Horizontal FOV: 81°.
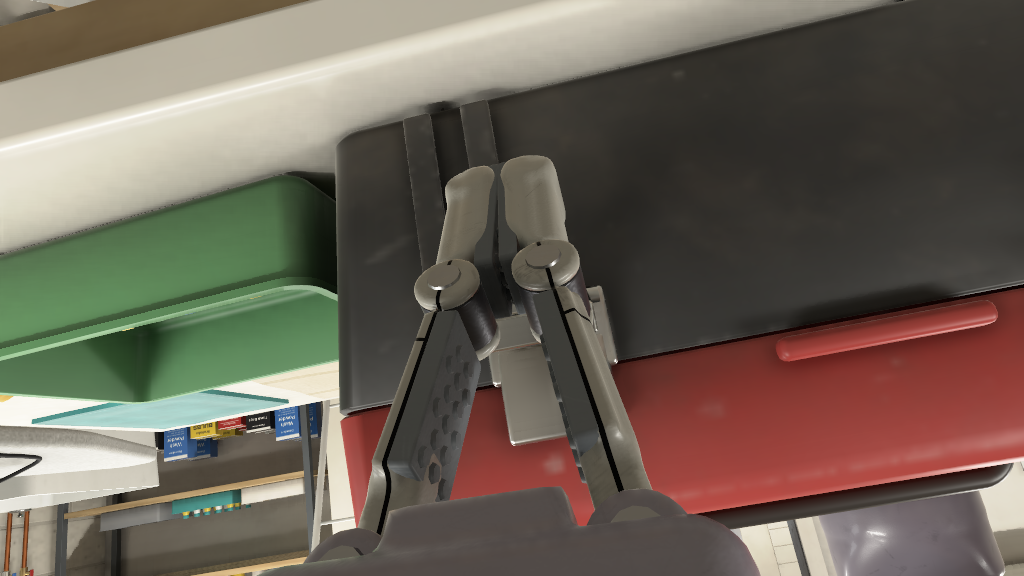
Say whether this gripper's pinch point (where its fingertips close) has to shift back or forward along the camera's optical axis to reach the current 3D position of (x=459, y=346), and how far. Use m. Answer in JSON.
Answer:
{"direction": "back", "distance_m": 0.029}

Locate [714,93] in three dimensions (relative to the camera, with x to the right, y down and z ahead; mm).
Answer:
(82, -78, 244)

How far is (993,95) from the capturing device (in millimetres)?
225

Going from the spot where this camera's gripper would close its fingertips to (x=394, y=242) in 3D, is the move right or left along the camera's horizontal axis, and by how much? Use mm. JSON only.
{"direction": "left", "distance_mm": 47}

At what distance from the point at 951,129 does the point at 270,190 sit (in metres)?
0.285

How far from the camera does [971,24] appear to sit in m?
0.235

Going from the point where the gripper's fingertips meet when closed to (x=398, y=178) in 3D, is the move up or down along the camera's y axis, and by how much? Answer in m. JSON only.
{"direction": "up", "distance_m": 0.034}

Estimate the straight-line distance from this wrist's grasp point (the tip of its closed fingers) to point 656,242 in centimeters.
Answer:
11.4

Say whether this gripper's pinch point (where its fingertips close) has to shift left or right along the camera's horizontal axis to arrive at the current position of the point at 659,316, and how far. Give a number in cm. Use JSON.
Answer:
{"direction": "right", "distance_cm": 5.5}

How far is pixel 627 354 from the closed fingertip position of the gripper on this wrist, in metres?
0.105

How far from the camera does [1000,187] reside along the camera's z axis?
0.214m

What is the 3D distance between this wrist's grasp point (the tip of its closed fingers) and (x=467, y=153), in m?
0.127

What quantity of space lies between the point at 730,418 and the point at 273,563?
2.824m

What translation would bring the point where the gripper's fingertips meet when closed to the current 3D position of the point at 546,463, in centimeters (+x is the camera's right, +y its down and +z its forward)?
(1.3, 7.4, 8.4)

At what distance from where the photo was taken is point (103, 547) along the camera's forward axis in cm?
304.9

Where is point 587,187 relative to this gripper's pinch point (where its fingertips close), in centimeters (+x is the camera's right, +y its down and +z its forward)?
(3.1, -2.8, 11.1)

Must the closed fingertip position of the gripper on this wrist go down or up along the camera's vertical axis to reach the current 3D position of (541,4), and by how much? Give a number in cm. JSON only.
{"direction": "up", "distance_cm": 9.0}

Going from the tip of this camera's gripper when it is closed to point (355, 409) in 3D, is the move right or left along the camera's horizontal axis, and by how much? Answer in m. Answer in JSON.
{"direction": "left", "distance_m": 0.058}

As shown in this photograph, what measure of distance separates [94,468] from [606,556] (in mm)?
1451

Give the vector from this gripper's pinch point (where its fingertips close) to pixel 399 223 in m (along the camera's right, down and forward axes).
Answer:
(-0.045, -0.014, 0.120)
